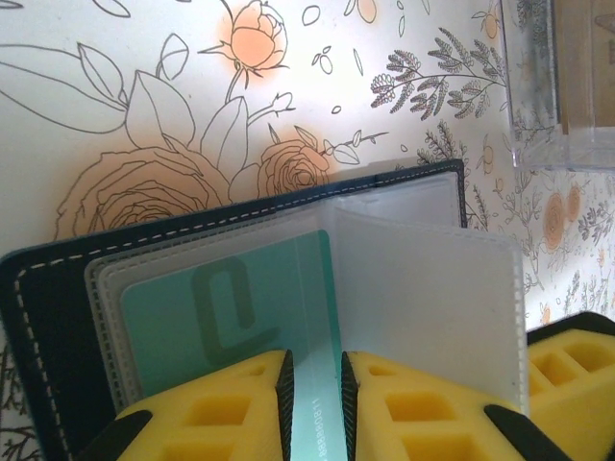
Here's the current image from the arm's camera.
[request] Should the gripper move right or left so that it ends up closer to the leaf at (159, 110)?
[reply] left
[request] Judging by the image, which way, down or up, should the leaf go to reach the teal credit card?
[reply] down
[request] What lateral direction in this image must the teal credit card travel to become aligned with the gripper?
[reply] right
[request] Would the fingertips stop short of being level with the leaf if the gripper moved 1.3 inches the way it points?
[reply] no
